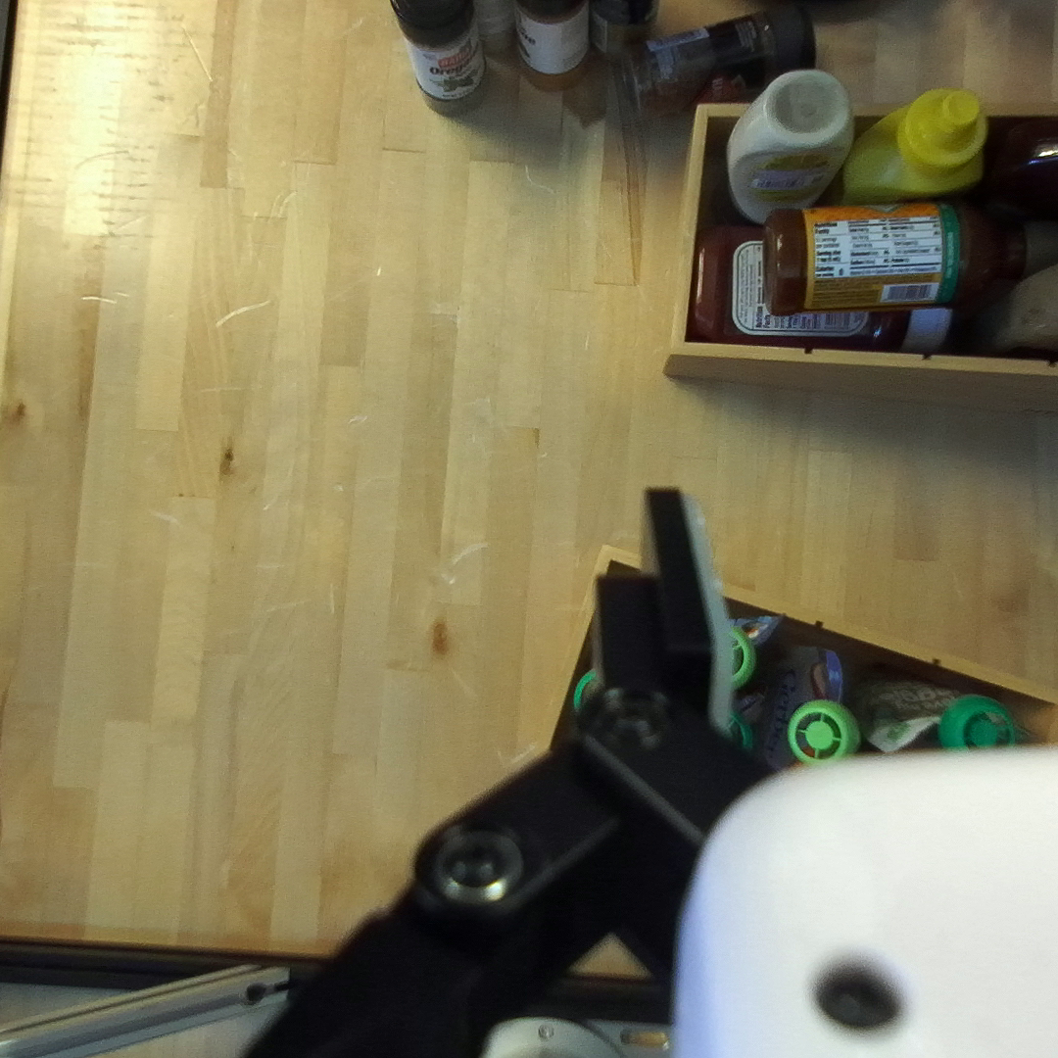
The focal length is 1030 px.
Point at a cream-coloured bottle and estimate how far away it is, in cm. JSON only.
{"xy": [789, 145], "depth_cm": 50.4}
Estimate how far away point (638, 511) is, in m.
0.640
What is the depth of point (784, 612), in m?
0.560
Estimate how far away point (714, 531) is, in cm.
63.8
